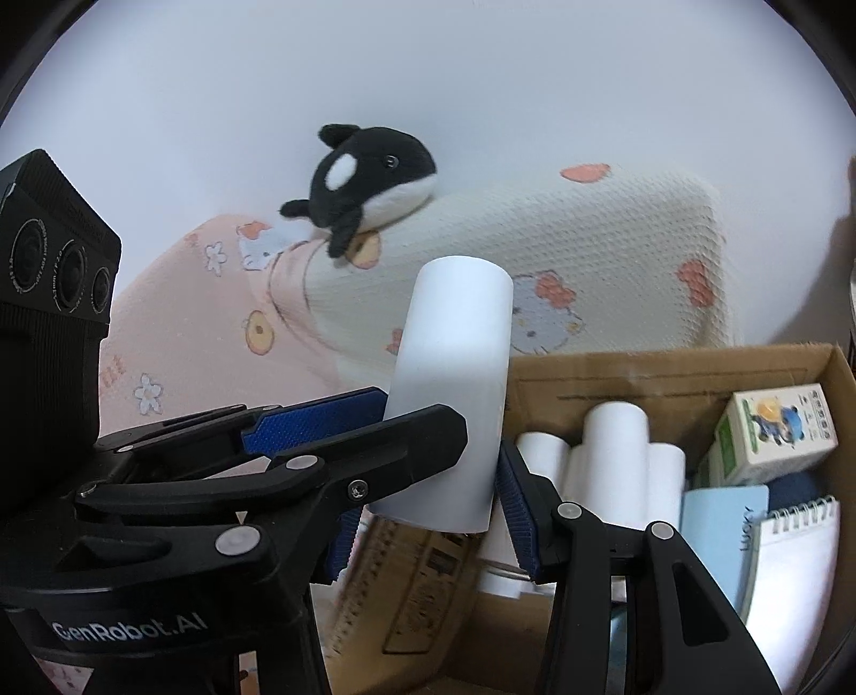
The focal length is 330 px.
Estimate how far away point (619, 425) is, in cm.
16.6
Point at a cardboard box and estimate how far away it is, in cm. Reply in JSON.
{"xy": [685, 389], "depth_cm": 15.9}
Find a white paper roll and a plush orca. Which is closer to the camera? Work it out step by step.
White paper roll: pixel (456, 339), depth: about 11.0 cm
Plush orca: pixel (379, 175), depth: about 30.5 cm
Compare the depths: 11.0 < 30.5
Answer: white paper roll
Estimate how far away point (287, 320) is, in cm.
49.0
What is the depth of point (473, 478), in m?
0.100
